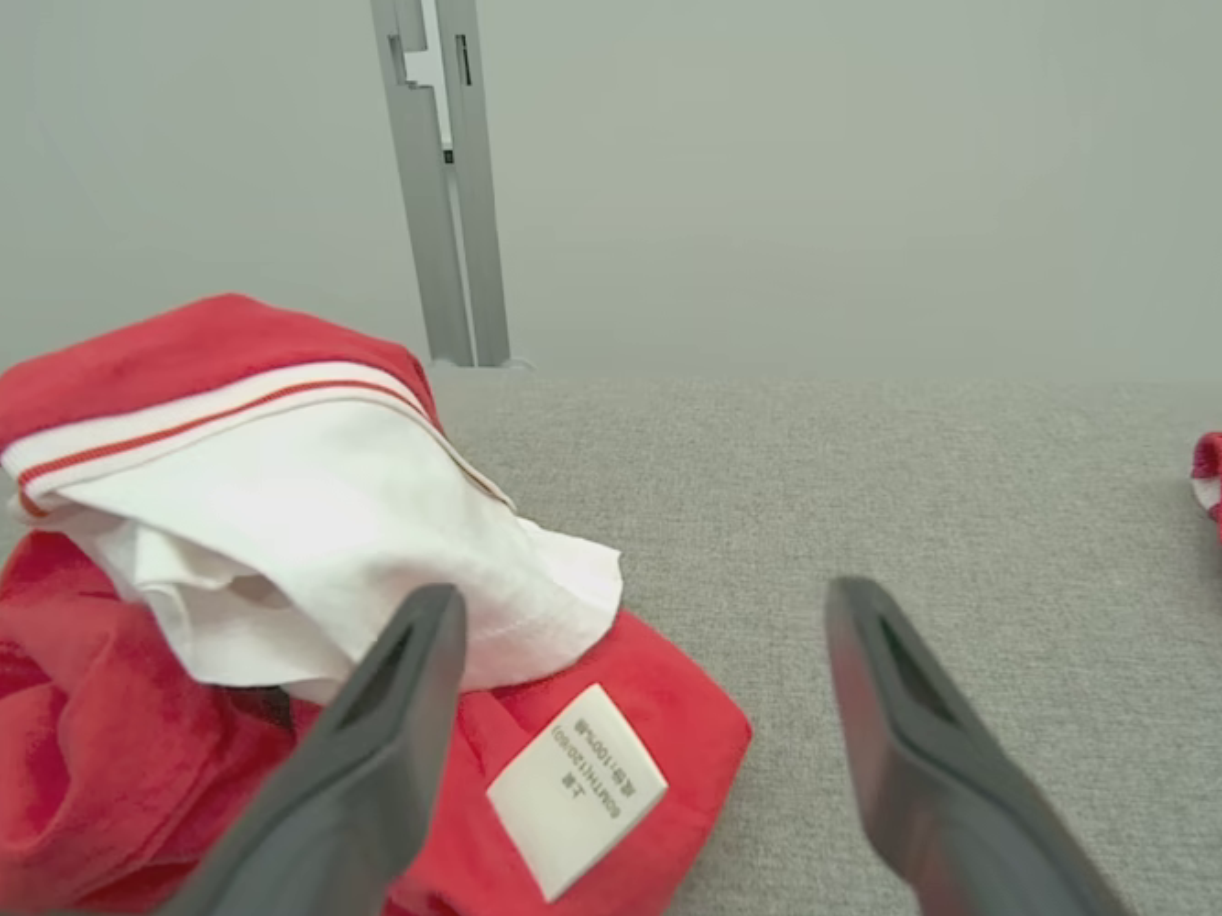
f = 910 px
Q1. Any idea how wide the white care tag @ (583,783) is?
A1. 3.1 cm

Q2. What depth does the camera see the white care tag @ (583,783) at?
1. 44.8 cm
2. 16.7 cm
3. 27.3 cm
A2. 2

